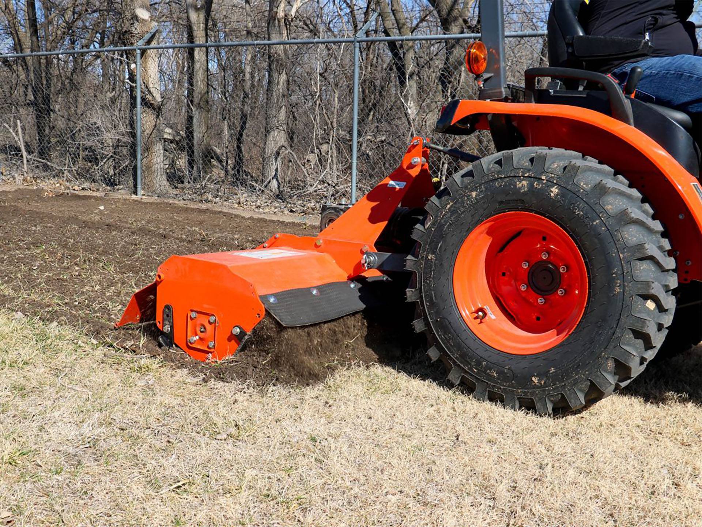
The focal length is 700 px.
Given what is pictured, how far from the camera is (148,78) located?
10.4 m

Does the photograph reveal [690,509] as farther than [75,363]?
No

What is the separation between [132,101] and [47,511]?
9.52 metres

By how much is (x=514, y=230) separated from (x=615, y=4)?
1.11 metres

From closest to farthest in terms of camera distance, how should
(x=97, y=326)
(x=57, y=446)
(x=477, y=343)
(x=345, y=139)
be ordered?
1. (x=57, y=446)
2. (x=477, y=343)
3. (x=97, y=326)
4. (x=345, y=139)

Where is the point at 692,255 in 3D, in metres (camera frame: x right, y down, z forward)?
(1.34, -0.03, 2.75)

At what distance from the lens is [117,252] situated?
5.80 m

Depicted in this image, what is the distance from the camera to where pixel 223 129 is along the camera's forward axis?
31.7 ft

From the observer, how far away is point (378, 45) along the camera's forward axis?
8422mm

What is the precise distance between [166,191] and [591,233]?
835 cm

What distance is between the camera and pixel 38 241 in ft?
19.9

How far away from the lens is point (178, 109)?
10383 millimetres

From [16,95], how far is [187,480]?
39.5ft

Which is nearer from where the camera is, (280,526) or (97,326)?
(280,526)

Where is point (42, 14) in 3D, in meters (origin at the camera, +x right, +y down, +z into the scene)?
(-7.30, -5.89, 16.62)

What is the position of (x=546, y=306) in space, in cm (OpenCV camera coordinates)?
(84, 19, 303)

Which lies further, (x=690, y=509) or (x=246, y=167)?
(x=246, y=167)

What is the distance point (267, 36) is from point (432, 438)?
959 centimetres

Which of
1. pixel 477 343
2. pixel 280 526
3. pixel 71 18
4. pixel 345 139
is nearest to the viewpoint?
pixel 280 526

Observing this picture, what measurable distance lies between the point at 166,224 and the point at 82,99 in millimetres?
5156

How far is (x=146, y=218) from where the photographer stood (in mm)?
7898

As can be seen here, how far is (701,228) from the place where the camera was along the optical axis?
8.46ft

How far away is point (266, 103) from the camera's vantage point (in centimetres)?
927
